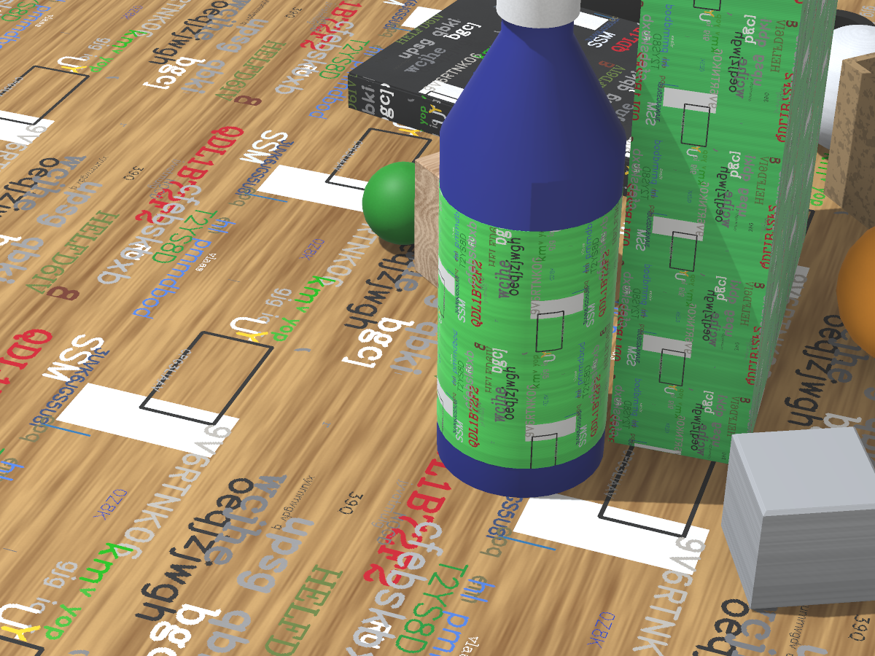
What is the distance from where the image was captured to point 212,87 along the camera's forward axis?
1.059 metres

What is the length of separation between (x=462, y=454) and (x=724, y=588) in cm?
11.8

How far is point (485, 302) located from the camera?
0.721 meters

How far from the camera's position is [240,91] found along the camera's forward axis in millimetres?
1055

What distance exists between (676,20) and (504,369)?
148 millimetres

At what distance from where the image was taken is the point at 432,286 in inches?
35.26

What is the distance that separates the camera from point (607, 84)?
1.020m

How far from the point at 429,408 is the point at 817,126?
8.81 inches

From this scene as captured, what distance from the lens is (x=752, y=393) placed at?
2.509 ft

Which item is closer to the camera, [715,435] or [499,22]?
[715,435]

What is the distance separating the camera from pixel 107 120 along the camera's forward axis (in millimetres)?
1026

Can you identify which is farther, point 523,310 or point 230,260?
point 230,260

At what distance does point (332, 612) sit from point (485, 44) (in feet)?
1.437

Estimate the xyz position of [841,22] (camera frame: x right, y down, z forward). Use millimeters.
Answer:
(232, -175, 1097)

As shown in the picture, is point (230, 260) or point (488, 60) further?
point (230, 260)

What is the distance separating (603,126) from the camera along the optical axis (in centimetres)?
69.6

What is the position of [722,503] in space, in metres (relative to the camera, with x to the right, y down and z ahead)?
(0.114, 0.070, 0.768)

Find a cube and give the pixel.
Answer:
(801, 517)
